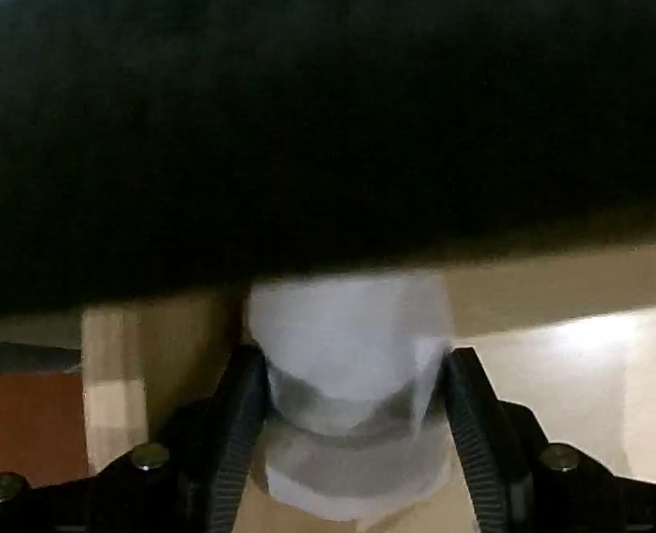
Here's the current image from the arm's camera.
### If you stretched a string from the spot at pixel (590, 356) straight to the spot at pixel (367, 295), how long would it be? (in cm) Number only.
8.3

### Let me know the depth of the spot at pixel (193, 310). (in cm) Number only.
12.2

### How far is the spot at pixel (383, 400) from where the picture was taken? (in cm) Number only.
11.3

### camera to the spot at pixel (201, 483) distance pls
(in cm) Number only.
7.6

